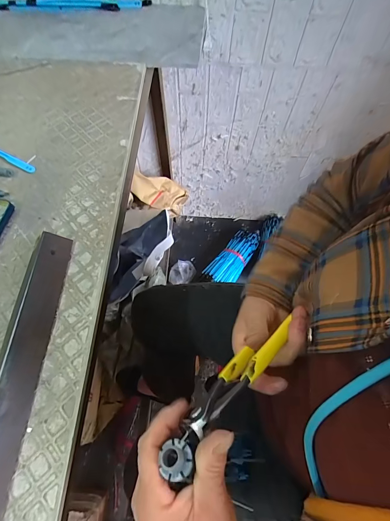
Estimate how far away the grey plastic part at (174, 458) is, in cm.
19.4
